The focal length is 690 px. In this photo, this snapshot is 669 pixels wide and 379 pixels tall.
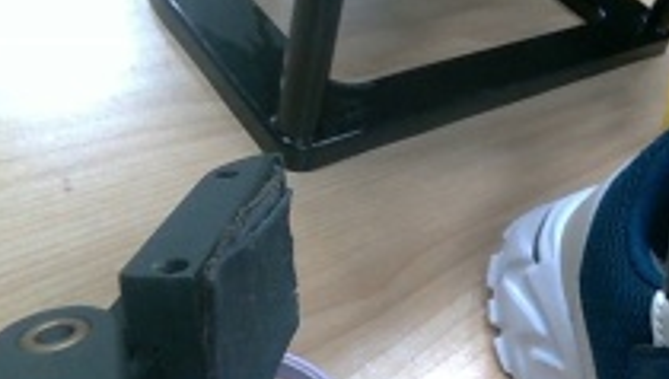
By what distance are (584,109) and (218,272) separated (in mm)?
303

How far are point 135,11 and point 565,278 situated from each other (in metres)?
0.230

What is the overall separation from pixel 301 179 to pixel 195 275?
0.201m

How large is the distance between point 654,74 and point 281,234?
1.128 feet

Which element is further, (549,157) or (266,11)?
(266,11)

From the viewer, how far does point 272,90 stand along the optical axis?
0.290 m

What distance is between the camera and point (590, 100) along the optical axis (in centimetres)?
34.8

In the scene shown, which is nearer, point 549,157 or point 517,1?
point 549,157

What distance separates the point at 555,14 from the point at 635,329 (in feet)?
0.935

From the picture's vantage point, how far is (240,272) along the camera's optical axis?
8.4cm

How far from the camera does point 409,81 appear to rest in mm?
311

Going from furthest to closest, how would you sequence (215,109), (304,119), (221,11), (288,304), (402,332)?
1. (221,11)
2. (215,109)
3. (304,119)
4. (402,332)
5. (288,304)

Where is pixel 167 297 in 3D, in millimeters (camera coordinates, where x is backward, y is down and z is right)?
(-76, 11, -17)

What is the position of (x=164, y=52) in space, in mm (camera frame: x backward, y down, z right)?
(-315, -59, -72)

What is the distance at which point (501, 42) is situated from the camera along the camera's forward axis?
1.211ft

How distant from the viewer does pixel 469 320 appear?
241 millimetres

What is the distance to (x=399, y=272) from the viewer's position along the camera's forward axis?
0.252 m

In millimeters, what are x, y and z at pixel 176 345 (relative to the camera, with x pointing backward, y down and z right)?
(-77, 17, -17)

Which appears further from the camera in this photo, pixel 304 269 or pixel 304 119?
pixel 304 119

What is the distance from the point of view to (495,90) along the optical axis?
0.321 metres

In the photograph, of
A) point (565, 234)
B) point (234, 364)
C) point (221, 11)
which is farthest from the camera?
point (221, 11)

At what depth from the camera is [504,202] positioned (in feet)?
0.938

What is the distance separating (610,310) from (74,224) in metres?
0.174
